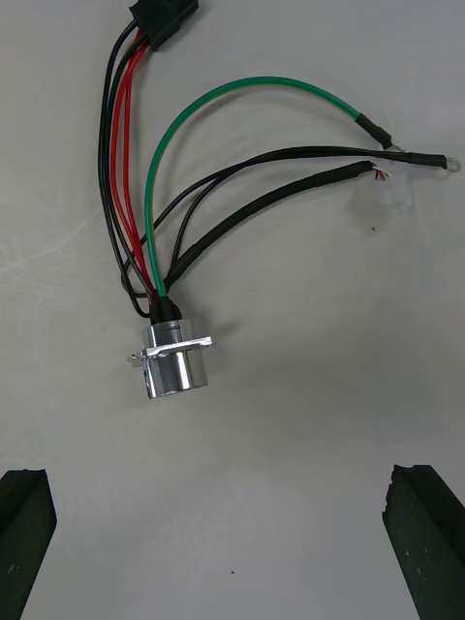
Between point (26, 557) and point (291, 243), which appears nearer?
point (26, 557)

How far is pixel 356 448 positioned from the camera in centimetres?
19.1

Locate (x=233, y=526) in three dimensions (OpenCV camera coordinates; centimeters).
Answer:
(0.2, 11.6, 20.0)

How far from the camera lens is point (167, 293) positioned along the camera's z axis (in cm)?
17.2

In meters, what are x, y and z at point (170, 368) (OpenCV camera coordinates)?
(-0.024, 0.024, 0.154)

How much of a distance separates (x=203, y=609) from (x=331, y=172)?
240 mm

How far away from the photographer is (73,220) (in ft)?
0.547

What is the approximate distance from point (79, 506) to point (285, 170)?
19.5 cm

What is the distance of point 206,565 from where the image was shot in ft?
0.672

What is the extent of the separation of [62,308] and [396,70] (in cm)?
17.7

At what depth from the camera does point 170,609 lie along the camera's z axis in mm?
211

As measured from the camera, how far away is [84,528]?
0.199m

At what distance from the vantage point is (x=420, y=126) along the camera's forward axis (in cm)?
16.0

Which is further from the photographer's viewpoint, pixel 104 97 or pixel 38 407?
pixel 38 407

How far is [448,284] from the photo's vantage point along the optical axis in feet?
0.571

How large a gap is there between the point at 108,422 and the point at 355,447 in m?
0.124
